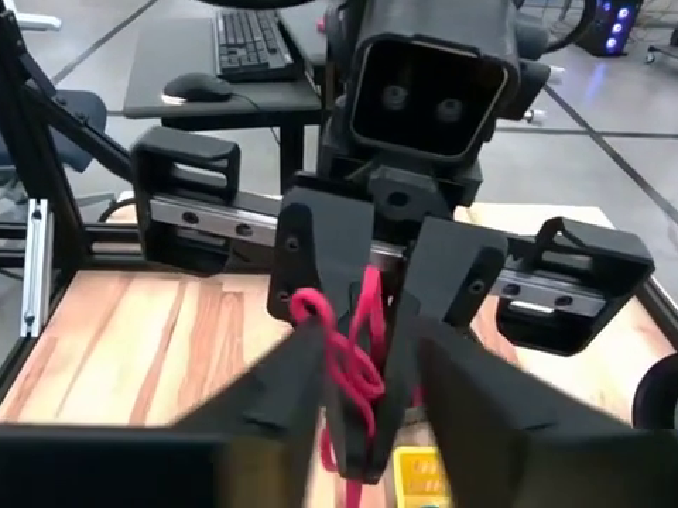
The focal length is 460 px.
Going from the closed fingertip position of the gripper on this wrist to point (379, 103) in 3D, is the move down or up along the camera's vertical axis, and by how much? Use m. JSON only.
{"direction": "up", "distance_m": 0.070}

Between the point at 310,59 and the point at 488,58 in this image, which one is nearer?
the point at 488,58

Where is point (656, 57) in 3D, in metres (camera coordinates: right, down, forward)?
(3.024, -1.882, 4.432)

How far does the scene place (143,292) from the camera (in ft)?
1.83

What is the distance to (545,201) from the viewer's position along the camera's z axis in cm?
245.2

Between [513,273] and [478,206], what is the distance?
592 mm

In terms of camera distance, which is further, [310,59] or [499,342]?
[310,59]

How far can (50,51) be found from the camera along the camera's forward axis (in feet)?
11.45

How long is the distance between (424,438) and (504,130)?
300.8cm

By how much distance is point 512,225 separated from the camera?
702 mm

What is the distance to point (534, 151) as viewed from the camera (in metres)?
2.88

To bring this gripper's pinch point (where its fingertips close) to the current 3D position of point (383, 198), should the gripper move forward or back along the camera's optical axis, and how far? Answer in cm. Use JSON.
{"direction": "forward", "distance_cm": 5.7}

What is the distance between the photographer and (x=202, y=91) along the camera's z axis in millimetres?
831

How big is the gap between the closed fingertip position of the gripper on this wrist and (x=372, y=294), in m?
0.02

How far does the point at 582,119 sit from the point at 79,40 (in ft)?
13.15

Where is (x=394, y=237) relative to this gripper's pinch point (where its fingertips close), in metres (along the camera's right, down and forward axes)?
(0.013, -0.025, 0.065)

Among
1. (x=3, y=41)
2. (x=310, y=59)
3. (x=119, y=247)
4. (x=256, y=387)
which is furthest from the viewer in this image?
(x=310, y=59)

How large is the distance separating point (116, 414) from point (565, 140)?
10.573 ft

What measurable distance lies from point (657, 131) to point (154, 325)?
3.72 metres

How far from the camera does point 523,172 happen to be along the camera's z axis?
8.741 ft

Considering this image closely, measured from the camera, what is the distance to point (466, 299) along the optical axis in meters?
0.15

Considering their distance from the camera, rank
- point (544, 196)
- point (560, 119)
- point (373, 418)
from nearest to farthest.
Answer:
1. point (373, 418)
2. point (544, 196)
3. point (560, 119)

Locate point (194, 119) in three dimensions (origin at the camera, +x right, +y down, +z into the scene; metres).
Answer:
(-0.264, -0.246, 0.829)

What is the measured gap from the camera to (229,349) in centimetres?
50.2

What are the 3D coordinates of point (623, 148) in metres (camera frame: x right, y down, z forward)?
(1.840, -0.681, 3.001)

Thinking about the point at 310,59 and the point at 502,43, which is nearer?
the point at 502,43

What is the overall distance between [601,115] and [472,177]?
382.4cm
